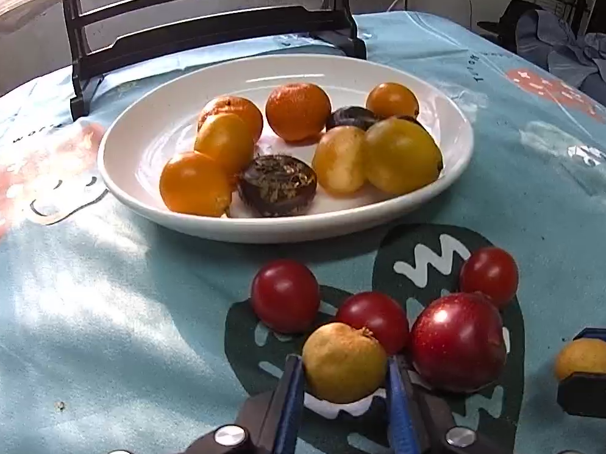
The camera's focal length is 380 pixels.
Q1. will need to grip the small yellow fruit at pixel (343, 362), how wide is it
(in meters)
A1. approximately 0.027 m

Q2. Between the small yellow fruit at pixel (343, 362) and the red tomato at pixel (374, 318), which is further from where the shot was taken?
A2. the red tomato

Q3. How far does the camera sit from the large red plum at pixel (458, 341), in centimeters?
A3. approximately 12.8 cm

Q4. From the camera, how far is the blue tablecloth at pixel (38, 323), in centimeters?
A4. approximately 14.5 cm

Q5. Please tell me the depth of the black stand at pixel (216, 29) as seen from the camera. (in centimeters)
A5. approximately 37.7 cm

